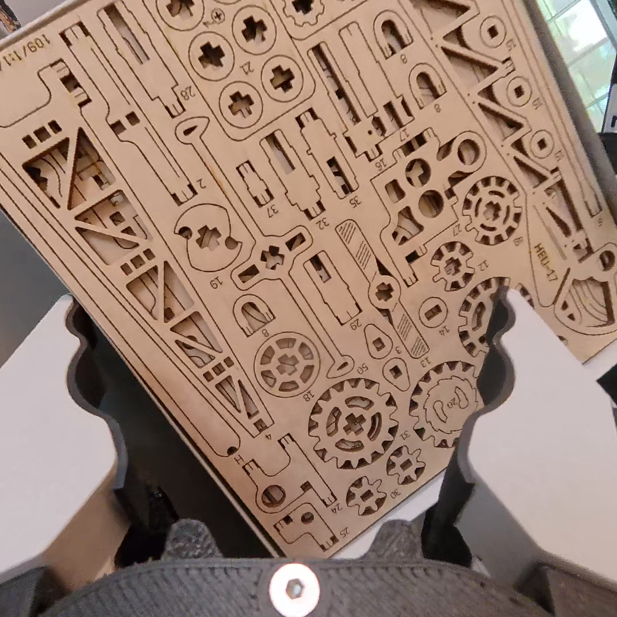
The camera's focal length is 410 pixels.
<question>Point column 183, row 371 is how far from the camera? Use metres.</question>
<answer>0.119</answer>
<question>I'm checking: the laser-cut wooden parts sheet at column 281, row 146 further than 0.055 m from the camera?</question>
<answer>yes</answer>
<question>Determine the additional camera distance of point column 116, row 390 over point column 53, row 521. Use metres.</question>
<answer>0.080</answer>
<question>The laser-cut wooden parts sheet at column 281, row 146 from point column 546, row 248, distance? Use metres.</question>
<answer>0.102</answer>
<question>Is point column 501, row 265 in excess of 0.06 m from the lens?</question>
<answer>yes</answer>
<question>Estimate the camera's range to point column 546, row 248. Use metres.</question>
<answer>0.150</answer>
